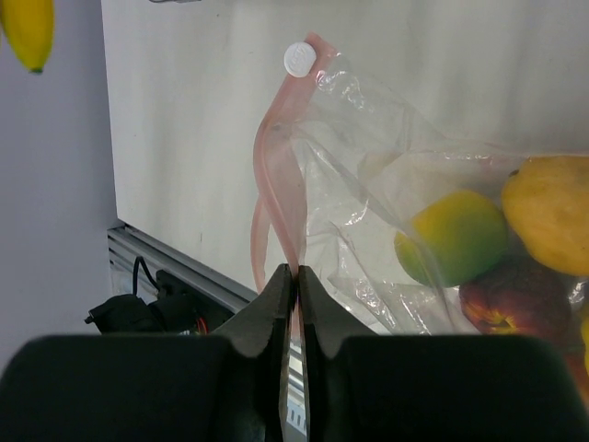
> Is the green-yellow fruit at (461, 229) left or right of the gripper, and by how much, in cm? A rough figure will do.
right by 13
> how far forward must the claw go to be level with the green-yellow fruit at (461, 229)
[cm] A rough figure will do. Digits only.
9
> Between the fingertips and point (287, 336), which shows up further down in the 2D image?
point (287, 336)
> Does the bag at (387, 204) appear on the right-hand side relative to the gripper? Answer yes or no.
yes
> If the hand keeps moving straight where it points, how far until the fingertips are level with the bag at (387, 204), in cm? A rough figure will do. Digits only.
14
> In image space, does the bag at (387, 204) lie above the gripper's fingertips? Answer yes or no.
yes
